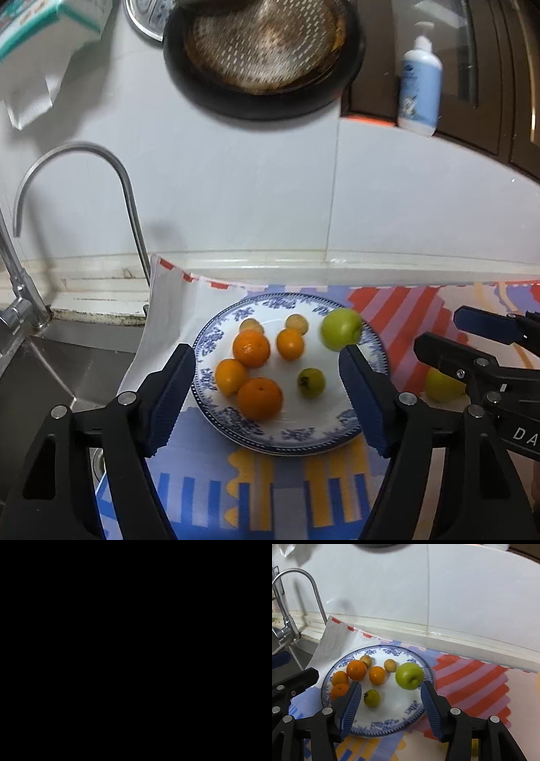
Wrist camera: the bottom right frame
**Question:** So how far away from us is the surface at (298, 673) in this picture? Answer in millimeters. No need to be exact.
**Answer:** 100mm

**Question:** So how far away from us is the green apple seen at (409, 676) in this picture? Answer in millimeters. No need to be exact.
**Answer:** 235mm

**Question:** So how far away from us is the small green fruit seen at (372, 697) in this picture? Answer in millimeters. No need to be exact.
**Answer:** 221mm

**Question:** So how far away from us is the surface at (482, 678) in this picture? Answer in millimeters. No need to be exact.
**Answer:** 269mm

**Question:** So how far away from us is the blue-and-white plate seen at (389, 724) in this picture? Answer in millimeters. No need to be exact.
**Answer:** 198mm

